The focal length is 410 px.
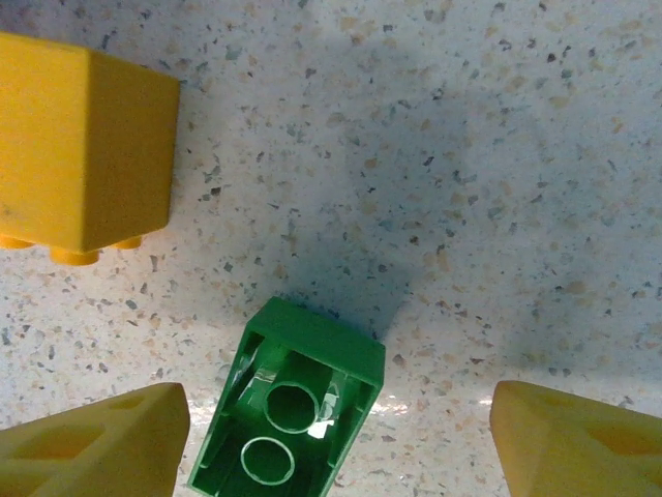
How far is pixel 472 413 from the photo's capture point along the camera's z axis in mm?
108

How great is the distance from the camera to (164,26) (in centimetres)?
9.8

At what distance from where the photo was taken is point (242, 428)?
0.107 metres

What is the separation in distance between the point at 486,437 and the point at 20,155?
0.126 m

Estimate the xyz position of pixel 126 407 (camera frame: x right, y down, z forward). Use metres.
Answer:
(-0.040, 0.030, 0.078)

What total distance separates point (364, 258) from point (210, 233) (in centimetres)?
4.2

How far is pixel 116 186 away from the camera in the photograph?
0.279 feet

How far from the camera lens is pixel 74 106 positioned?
0.238 feet

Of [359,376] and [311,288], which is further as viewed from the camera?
[311,288]

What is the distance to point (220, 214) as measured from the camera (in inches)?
4.19

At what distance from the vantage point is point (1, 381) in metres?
0.131

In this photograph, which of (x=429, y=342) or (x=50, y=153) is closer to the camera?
(x=50, y=153)

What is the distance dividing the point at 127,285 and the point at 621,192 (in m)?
0.128

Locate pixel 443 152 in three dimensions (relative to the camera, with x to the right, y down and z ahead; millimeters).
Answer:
(26, -23, 94)

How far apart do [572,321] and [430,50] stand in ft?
0.238

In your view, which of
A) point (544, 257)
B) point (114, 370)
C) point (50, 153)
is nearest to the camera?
point (50, 153)

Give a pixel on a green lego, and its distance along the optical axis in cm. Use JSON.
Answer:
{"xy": [289, 414], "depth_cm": 9.4}

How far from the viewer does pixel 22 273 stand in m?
0.121
